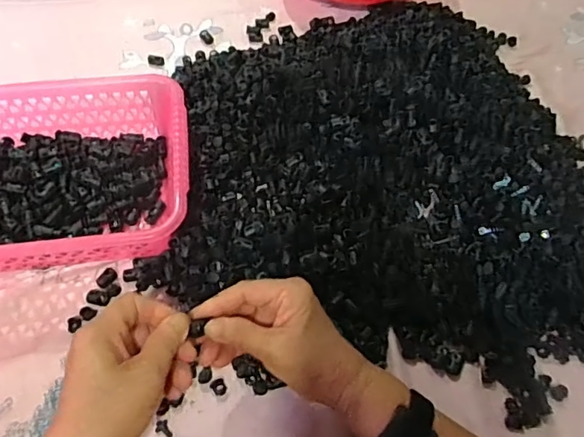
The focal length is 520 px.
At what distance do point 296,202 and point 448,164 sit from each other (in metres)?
0.17

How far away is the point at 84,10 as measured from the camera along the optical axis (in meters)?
0.76

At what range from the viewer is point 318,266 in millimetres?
487

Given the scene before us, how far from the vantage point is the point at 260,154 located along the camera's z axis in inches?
22.77

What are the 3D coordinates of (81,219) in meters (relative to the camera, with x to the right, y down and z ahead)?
(-0.214, 0.001, 0.532)

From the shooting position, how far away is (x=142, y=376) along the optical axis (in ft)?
1.06

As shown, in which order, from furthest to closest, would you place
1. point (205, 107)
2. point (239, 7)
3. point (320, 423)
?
point (239, 7) > point (205, 107) > point (320, 423)

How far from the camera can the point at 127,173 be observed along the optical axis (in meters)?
0.56

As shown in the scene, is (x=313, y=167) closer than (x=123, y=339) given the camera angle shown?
No

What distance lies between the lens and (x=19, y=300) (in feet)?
1.61

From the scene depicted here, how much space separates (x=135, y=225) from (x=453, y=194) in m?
0.34

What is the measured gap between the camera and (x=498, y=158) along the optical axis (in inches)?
21.83

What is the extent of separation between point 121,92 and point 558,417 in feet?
1.76

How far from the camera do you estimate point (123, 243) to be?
486mm

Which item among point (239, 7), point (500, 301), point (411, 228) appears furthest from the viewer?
point (239, 7)

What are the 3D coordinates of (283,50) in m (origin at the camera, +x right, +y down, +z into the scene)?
(-0.010, -0.201, 0.623)

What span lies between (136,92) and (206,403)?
34.1cm

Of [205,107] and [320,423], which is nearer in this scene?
[320,423]

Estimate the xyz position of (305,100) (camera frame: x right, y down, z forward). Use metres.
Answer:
(0.015, -0.128, 0.567)

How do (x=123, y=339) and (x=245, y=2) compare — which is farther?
(x=245, y=2)

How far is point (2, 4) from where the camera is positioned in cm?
76.0

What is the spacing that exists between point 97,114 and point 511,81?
50.2 cm

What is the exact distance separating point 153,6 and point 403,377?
63.1 centimetres
